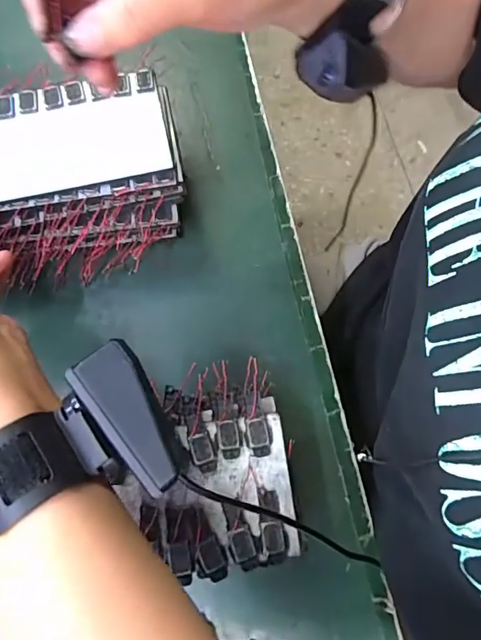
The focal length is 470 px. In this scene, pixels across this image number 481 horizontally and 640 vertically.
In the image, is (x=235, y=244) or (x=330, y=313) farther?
(x=330, y=313)

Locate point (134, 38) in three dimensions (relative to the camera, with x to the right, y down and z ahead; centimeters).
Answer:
(-4.6, -12.3, 18.9)

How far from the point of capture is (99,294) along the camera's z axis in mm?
374

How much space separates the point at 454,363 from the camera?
8.63 inches

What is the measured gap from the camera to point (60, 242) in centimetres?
34.1

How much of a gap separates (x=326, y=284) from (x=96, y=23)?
35.9 centimetres

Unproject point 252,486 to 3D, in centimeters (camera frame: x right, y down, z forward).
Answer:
(0.6, 9.8, 29.8)

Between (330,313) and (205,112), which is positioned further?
(330,313)

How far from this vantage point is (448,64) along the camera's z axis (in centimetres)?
33.4

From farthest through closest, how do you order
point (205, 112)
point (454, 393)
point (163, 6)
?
point (205, 112) → point (454, 393) → point (163, 6)

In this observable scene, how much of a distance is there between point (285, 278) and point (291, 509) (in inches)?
6.65

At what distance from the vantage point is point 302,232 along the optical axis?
1122mm

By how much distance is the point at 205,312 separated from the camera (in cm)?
37.9

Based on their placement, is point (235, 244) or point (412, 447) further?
point (235, 244)

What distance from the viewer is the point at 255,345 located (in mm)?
376

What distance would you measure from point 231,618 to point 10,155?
34.5 cm

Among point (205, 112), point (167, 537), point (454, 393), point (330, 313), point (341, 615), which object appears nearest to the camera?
point (454, 393)

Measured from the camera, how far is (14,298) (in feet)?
1.179

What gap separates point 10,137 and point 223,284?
188mm

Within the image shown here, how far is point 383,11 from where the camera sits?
0.862 feet

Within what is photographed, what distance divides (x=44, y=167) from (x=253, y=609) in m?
0.331

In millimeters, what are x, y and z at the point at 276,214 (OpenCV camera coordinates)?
(30, -91, 387)
